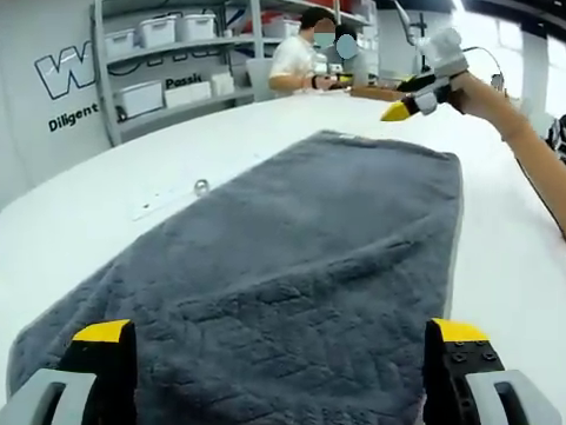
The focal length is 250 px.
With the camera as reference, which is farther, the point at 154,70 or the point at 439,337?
the point at 154,70

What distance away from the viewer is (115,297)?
7.25 inches

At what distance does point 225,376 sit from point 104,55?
6.704ft

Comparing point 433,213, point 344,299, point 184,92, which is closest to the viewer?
point 344,299

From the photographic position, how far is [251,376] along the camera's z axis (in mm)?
135

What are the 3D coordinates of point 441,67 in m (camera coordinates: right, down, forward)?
(0.243, -0.221, 0.276)

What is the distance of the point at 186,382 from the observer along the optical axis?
129 millimetres

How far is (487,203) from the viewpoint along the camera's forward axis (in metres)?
0.285

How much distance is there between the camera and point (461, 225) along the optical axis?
25.0 centimetres

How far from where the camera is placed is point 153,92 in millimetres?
1815

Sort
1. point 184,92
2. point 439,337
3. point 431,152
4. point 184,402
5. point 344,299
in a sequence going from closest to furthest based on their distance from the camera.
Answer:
point 439,337
point 184,402
point 344,299
point 431,152
point 184,92

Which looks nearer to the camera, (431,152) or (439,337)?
(439,337)

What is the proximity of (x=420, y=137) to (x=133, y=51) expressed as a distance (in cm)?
196.5

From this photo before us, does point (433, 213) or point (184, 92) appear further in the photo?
point (184, 92)

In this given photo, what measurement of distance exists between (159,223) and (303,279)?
20.5 cm

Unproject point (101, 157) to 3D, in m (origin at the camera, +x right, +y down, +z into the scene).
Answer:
(-0.590, -0.182, 0.645)

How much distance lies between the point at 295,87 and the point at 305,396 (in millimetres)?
1447

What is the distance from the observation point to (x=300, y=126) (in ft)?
2.126

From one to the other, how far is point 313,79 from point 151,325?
1411mm

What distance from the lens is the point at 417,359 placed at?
0.132 m

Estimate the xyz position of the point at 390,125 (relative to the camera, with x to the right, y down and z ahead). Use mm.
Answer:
(313, -254, 651)

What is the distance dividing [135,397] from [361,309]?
7.09 inches

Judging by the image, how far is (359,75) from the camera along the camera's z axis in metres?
1.826
